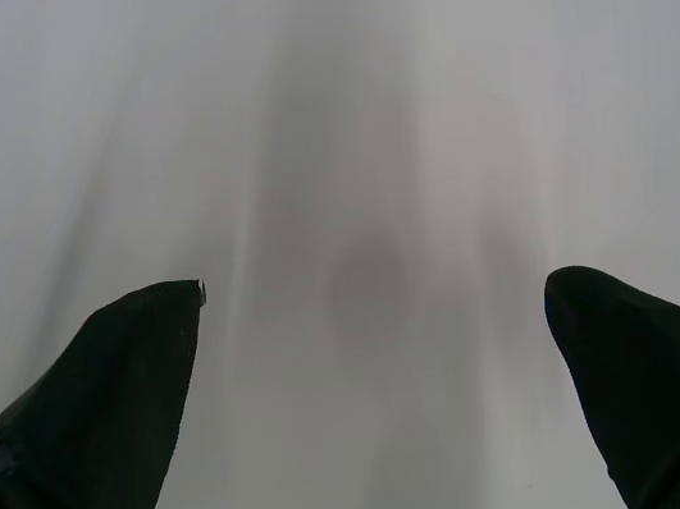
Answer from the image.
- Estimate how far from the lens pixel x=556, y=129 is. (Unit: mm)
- It's about 158 millimeters away.
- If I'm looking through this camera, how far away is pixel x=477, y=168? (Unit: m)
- Around 0.154 meters.
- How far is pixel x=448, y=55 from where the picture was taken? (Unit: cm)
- It's about 17.6 centimeters away.
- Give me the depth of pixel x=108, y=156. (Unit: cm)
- That's 16.9 centimeters.
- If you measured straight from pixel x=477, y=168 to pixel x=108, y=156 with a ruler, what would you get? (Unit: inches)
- Approximately 4.7 inches.
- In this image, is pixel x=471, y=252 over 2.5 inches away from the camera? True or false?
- True
